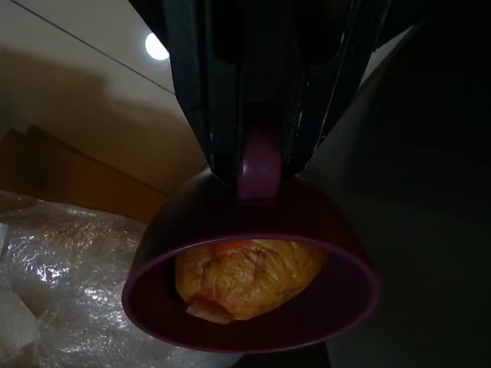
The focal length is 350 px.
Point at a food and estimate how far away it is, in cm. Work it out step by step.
Position in the image: (241, 279)
Endpoints: (176, 287), (318, 273)
Size in the image = sqrt((318 - 176)^2 + (287 - 273)^2) = 143 px
Physical size: about 6.1 cm
Distance from the camera = focal length * physical size / size in the image = 350 * 6.1 / 143 = 14.9 cm
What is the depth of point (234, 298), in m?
0.146
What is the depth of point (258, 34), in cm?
6.6
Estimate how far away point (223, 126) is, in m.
0.074
